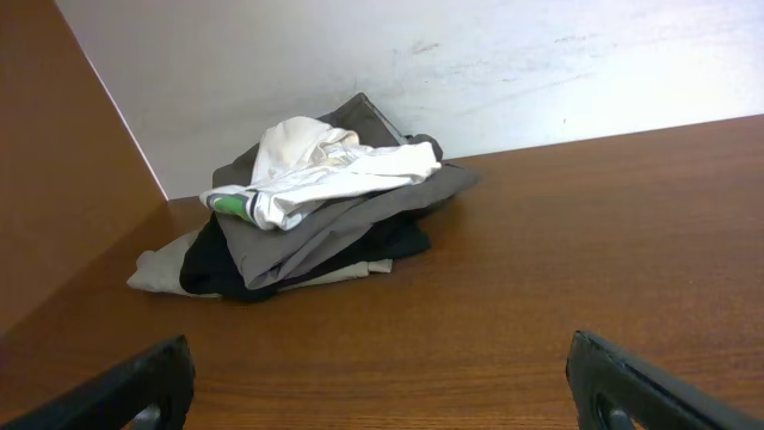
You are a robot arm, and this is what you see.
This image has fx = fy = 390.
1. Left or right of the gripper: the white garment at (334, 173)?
left
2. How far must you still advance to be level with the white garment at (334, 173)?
27.5 cm
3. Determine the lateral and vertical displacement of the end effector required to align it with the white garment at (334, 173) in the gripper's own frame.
left 4.5 cm / down 5.3 cm
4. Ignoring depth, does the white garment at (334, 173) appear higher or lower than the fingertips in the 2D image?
higher
